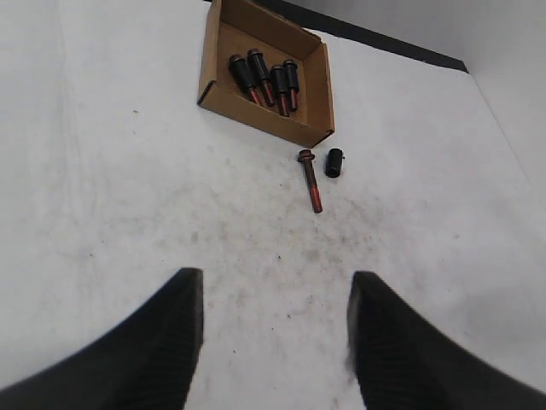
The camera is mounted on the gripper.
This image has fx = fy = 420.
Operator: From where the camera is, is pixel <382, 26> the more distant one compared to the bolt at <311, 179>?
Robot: Yes.
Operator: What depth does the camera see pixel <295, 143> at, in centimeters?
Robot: Around 49.3 cm.
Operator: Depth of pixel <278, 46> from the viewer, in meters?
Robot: Around 0.561 m.
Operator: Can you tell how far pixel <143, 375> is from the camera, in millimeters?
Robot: Around 68 mm.
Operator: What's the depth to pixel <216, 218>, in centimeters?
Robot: Around 38.9 cm.
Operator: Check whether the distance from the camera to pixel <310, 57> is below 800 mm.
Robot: Yes.
